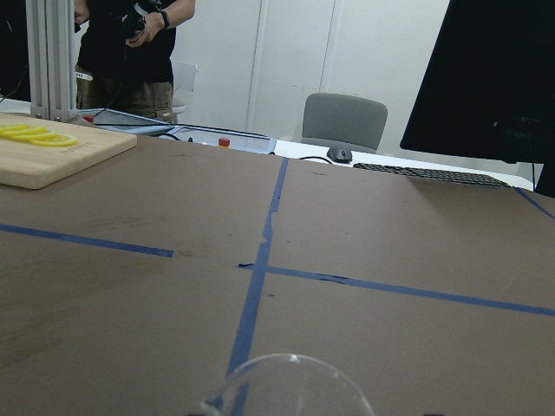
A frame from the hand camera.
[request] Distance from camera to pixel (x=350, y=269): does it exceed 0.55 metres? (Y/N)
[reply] N
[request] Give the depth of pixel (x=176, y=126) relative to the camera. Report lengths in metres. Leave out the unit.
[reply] 1.175
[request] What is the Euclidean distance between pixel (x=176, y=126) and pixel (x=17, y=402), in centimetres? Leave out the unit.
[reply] 106.4
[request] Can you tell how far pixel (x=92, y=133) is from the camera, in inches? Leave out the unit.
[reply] 23.4
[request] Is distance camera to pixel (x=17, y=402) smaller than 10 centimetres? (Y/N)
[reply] N
